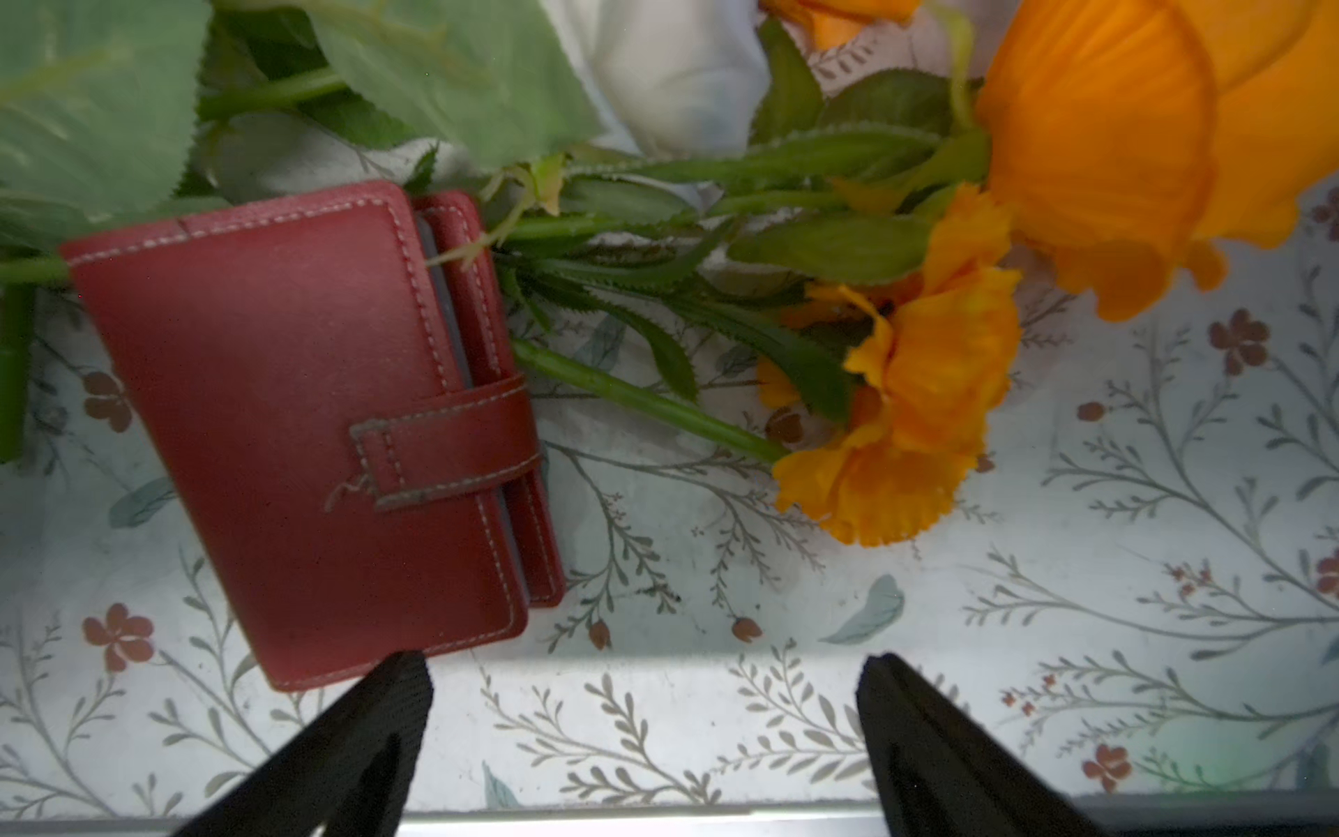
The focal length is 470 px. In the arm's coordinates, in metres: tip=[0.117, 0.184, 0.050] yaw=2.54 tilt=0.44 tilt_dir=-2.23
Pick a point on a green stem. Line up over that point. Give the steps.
Green stem: pixel (537, 358)
Going straight down, the gripper lands at: (648, 586)
Gap right in the picture ≈ -0.029 m
Gap up in the picture ≈ 0.061 m
Picture right, in the arm's axes = (cos(yaw), sin(yaw)) = (cos(2.54), sin(2.54)) = (-0.824, 0.566)
Picture up, in the arm's axes = (-sin(yaw), cos(yaw)) = (-0.566, -0.824)
Move = gap right * picture right + gap up * picture up = -0.029 * (-0.824, 0.566) + 0.061 * (-0.566, -0.824) = (-0.011, -0.067) m
New position = tip + move = (0.117, 0.184) + (-0.011, -0.067) = (0.106, 0.117) m
Length of the move = sqrt((-0.011)^2 + (-0.067)^2) = 0.068 m
Lined up already (within 0.02 m)? 0.068 >= 0.02, so no
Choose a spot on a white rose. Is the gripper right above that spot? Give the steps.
White rose: pixel (667, 59)
Going straight down, the gripper lands at: (648, 586)
Gap right in the picture ≈ 0.001 m
Gap up in the picture ≈ 0.101 m
Picture right, in the arm's axes = (cos(yaw), sin(yaw)) = (cos(2.54), sin(2.54)) = (-0.824, 0.566)
Picture up, in the arm's axes = (-sin(yaw), cos(yaw)) = (-0.566, -0.824)
Move = gap right * picture right + gap up * picture up = 0.001 * (-0.824, 0.566) + 0.101 * (-0.566, -0.824) = (-0.058, -0.083) m
New position = tip + move = (0.117, 0.184) + (-0.058, -0.083) = (0.059, 0.101) m
Length of the move = sqrt((-0.058)^2 + (-0.083)^2) = 0.101 m
Lined up (within 0.02 m)? 0.101 >= 0.02, so no
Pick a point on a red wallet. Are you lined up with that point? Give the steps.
Red wallet: pixel (318, 367)
Going straight down, the gripper lands at: (648, 586)
Gap right in the picture ≈ -0.071 m
Gap up in the picture ≈ 0.058 m
Picture right, in the arm's axes = (cos(yaw), sin(yaw)) = (cos(2.54), sin(2.54)) = (-0.824, 0.566)
Picture up, in the arm's axes = (-sin(yaw), cos(yaw)) = (-0.566, -0.824)
Move = gap right * picture right + gap up * picture up = -0.071 * (-0.824, 0.566) + 0.058 * (-0.566, -0.824) = (0.026, -0.088) m
New position = tip + move = (0.117, 0.184) + (0.026, -0.088) = (0.143, 0.096) m
Length of the move = sqrt(0.026^2 + (-0.088)^2) = 0.092 m
Lined up (within 0.02 m)? 0.092 >= 0.02, so no
